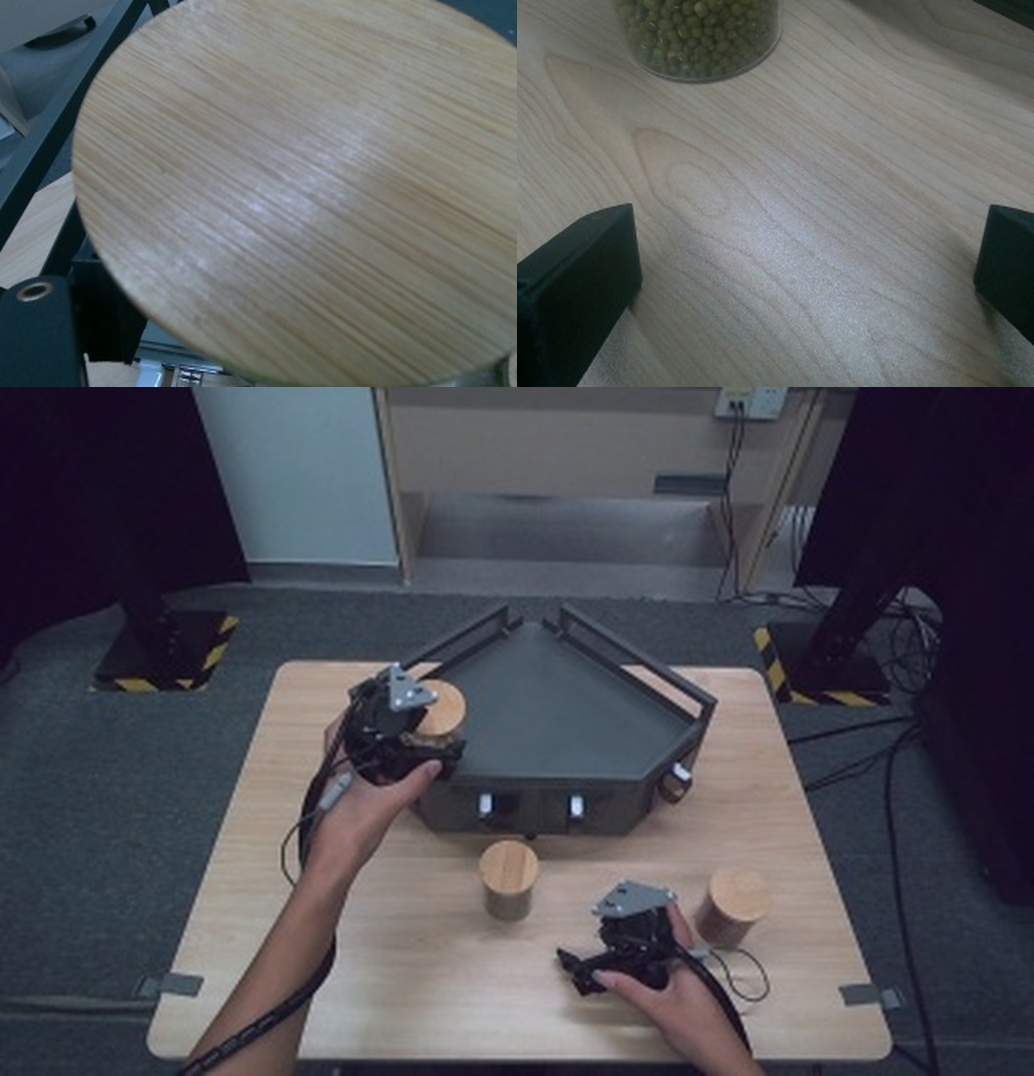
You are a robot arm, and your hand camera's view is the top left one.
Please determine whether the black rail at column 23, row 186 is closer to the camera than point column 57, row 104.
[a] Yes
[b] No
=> [a] Yes
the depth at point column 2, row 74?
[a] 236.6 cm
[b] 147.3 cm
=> [b] 147.3 cm
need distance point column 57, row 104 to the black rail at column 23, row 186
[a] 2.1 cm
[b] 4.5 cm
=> [b] 4.5 cm
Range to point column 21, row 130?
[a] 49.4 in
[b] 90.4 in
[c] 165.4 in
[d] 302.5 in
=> [a] 49.4 in
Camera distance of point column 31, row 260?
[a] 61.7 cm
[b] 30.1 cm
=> [b] 30.1 cm
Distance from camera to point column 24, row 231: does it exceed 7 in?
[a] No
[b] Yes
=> [b] Yes
